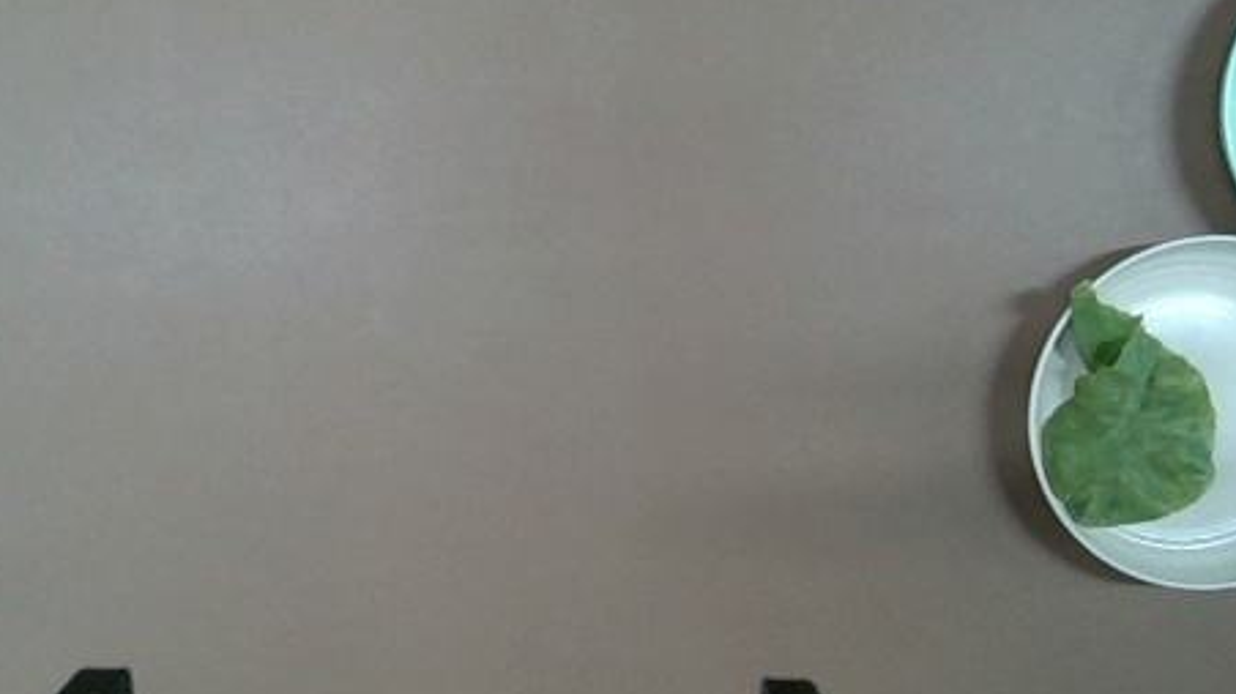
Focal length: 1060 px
**Question:** What depth does the camera see the lettuce at? (Unit: centimetres) A rough figure will do. Tell me briefly.
**Answer:** Around 59 centimeters.

**Question:** What's the minimum gripper opening that fits around the lettuce? (Unit: centimetres) A rough figure will do. Tell me briefly.
**Answer:** I'd estimate 8 centimeters.

